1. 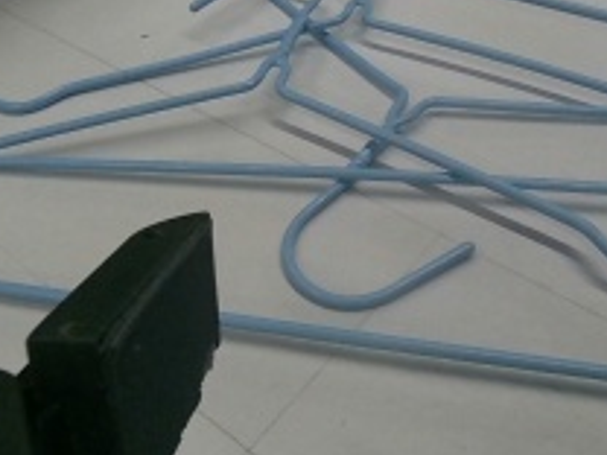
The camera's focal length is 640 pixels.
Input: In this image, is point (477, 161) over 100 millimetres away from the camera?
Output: Yes
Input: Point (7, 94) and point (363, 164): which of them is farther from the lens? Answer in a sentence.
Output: Seen from the camera, of point (7, 94) and point (363, 164) the further one is point (7, 94).
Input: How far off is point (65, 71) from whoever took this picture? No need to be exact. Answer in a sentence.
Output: Measured from the camera, point (65, 71) is 306 millimetres away.
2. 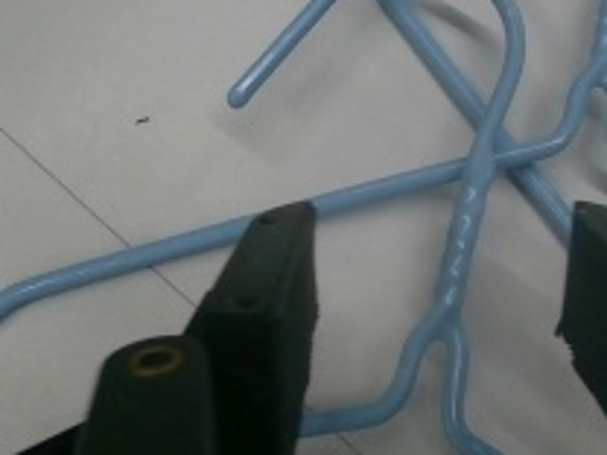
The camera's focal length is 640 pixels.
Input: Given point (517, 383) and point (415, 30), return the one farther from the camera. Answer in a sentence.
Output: Of point (517, 383) and point (415, 30), the one sitting further away is point (415, 30).
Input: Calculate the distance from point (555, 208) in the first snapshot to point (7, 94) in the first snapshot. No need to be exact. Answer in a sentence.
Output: The straight-line distance between point (555, 208) in the first snapshot and point (7, 94) in the first snapshot is 241 millimetres.
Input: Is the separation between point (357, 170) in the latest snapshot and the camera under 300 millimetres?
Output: Yes
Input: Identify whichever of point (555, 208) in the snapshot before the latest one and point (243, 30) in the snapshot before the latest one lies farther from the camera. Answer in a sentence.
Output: Between point (555, 208) in the snapshot before the latest one and point (243, 30) in the snapshot before the latest one, the greater distance from the camera belongs to point (243, 30) in the snapshot before the latest one.
